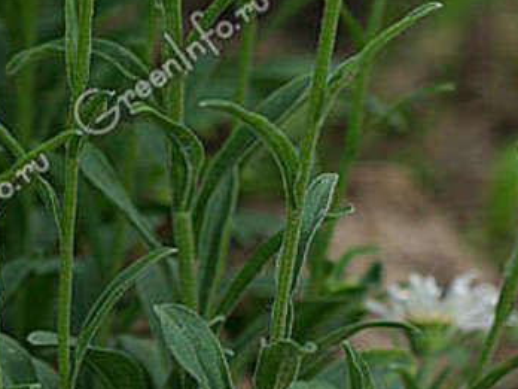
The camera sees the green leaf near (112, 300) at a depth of 30.5 cm.
